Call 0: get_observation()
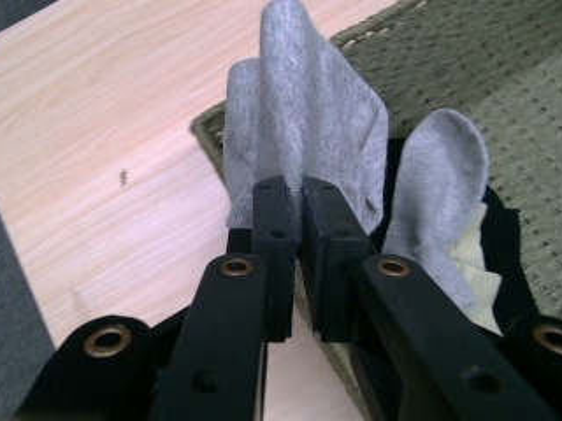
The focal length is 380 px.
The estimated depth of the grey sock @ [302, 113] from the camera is 124 mm.
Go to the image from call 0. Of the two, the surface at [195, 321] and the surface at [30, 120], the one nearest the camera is the surface at [195, 321].
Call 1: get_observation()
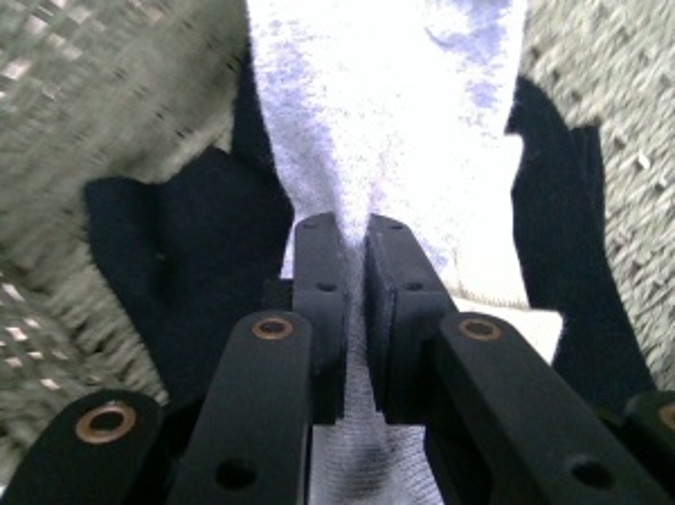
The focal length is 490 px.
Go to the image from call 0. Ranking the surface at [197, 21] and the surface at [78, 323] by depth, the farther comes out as the surface at [197, 21].
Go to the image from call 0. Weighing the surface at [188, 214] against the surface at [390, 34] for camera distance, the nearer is the surface at [390, 34].
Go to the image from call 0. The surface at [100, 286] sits 308 mm from the camera.
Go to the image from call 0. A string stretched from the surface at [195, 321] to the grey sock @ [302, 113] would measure 82 mm.
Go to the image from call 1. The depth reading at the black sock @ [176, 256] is 141 mm.
